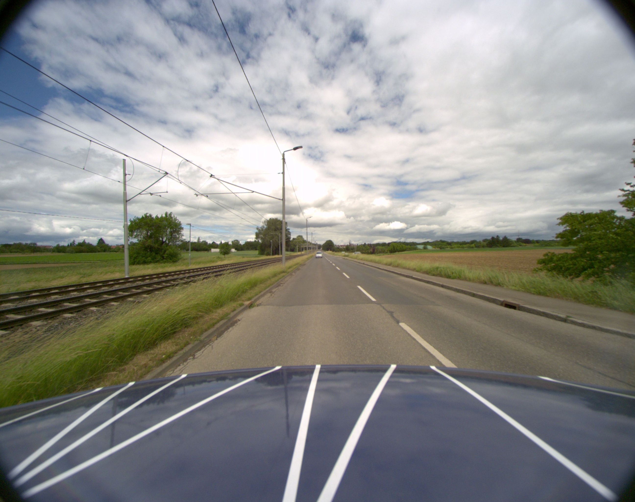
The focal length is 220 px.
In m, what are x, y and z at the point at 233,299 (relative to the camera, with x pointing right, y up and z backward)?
(-2.73, -1.48, -7.16)

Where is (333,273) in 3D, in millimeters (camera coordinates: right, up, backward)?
(1096, -1474, -16737)

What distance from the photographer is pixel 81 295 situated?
958 centimetres

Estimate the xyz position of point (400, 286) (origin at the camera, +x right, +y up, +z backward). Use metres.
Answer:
(3.97, -1.60, -10.78)

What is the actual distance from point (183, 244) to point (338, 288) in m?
38.4

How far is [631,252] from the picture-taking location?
7954 mm

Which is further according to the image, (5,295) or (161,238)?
(161,238)

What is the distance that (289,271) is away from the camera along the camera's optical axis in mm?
17409

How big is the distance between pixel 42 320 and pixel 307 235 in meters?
44.4

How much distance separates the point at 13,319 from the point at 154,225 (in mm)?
32208

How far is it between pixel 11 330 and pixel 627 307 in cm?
1448

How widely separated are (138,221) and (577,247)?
44289 millimetres

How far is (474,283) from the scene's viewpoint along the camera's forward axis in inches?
407

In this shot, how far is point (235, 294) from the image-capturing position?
7.30m

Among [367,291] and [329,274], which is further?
[329,274]

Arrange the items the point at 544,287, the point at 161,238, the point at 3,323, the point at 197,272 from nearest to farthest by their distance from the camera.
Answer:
the point at 3,323
the point at 544,287
the point at 197,272
the point at 161,238

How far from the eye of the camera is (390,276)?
578 inches

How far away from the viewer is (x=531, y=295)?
7.63 meters

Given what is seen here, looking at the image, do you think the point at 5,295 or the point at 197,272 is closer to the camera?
the point at 5,295

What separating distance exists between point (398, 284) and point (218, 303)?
28.6 ft

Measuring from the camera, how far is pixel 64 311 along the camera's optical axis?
716 centimetres

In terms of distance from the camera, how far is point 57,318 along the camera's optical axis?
5.95 metres

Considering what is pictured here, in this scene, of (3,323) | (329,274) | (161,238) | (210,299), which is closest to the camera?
(210,299)
